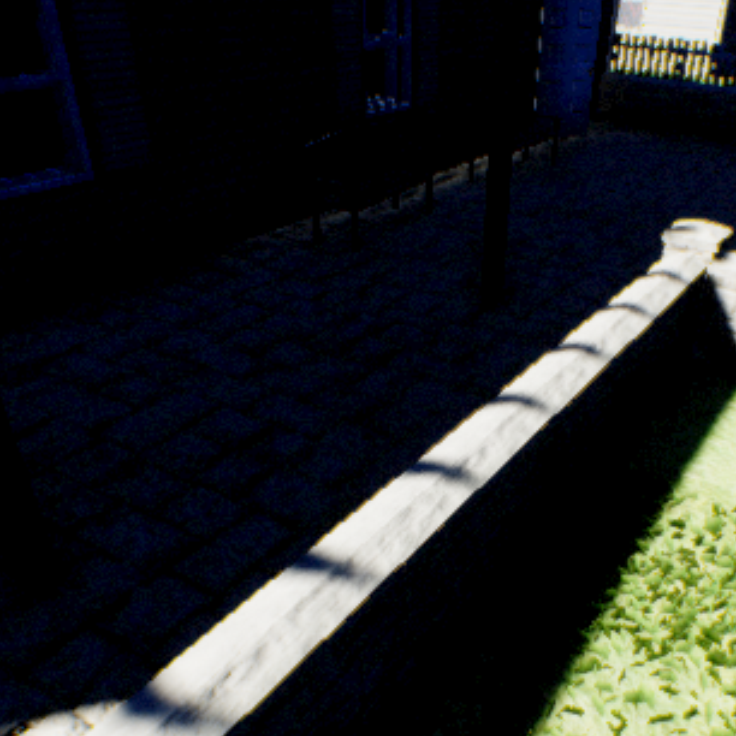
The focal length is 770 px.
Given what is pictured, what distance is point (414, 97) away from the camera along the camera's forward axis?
36.3 ft

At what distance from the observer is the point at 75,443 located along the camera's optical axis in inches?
212

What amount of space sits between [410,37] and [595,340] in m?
7.26

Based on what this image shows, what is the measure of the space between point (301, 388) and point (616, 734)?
11.7 feet

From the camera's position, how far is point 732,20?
22.5m

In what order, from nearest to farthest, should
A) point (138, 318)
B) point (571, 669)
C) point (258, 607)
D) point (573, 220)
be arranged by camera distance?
1. point (258, 607)
2. point (571, 669)
3. point (138, 318)
4. point (573, 220)

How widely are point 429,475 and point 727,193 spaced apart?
31.9 feet

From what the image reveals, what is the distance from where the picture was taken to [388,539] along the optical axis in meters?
3.09

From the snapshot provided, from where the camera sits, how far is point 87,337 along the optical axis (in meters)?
6.90

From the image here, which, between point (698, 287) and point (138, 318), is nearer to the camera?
point (698, 287)

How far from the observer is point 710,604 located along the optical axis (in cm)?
380

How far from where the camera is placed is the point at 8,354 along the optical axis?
21.8 ft

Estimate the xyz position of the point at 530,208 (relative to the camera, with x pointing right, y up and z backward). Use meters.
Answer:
(2.21, 2.07, -10.43)

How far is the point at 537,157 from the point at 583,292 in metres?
6.01

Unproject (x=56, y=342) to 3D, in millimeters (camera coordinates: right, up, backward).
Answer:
(-2491, 145, -6820)

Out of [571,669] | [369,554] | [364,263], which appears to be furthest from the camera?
[364,263]

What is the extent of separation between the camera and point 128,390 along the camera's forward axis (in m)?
6.05

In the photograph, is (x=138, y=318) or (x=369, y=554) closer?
(x=369, y=554)

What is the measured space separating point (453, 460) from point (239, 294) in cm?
460

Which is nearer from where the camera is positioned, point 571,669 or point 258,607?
point 258,607

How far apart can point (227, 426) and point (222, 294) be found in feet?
8.14

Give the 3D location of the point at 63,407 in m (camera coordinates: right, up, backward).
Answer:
(-2.11, -0.33, -5.84)

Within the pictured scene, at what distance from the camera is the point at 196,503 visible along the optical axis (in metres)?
4.74
